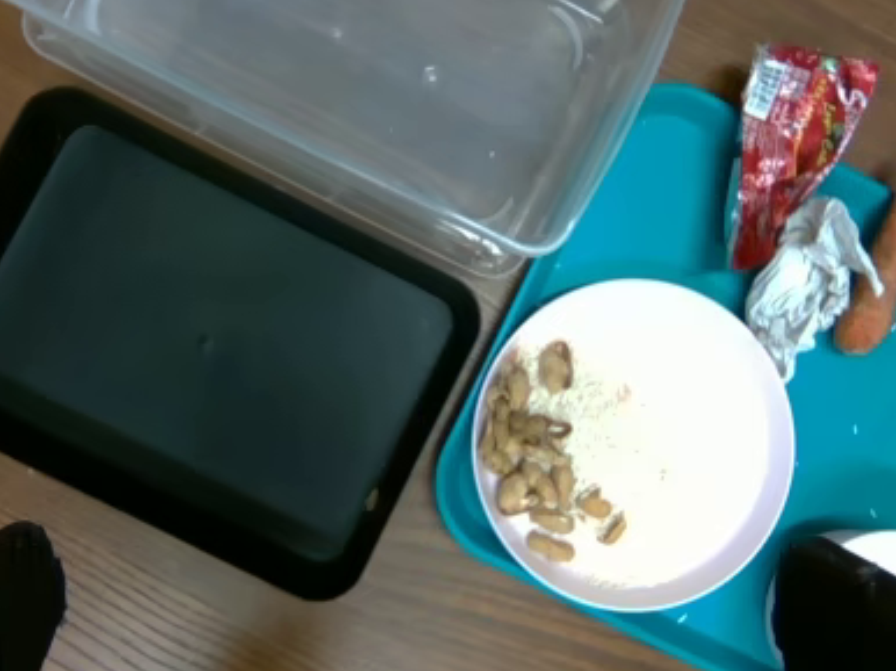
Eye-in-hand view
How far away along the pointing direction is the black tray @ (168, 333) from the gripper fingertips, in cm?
30.6 cm
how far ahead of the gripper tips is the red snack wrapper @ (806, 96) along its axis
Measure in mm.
363 mm
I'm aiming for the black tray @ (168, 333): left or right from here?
left
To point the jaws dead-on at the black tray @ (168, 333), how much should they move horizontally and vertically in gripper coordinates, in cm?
left: 14.3 cm / down: 13.4 cm
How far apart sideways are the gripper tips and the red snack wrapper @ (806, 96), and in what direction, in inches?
right: 8.7 in
